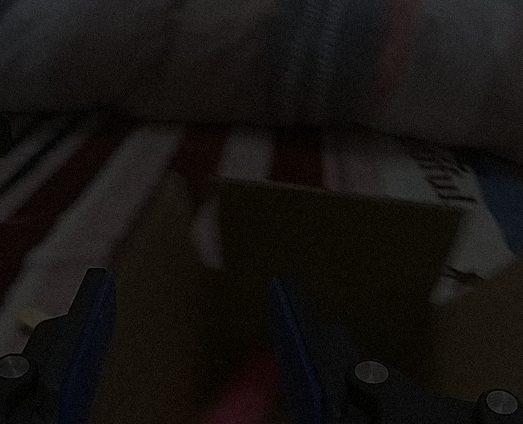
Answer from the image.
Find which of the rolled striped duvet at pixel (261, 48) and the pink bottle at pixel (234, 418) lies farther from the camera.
The rolled striped duvet
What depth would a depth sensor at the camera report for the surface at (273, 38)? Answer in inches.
About 22.3 inches
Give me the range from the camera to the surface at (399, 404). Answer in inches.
About 3.0 inches
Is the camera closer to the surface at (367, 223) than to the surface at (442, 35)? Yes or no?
Yes
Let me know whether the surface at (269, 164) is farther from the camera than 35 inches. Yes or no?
No
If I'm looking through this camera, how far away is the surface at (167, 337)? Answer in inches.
About 8.7 inches
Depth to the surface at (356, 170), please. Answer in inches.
About 22.9 inches
